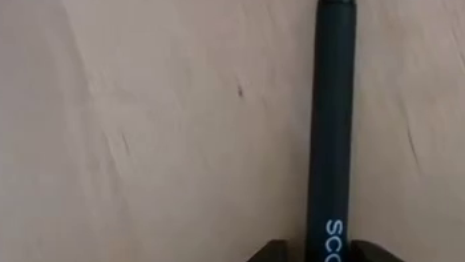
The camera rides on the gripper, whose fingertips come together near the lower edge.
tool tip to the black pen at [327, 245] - 19 millimeters
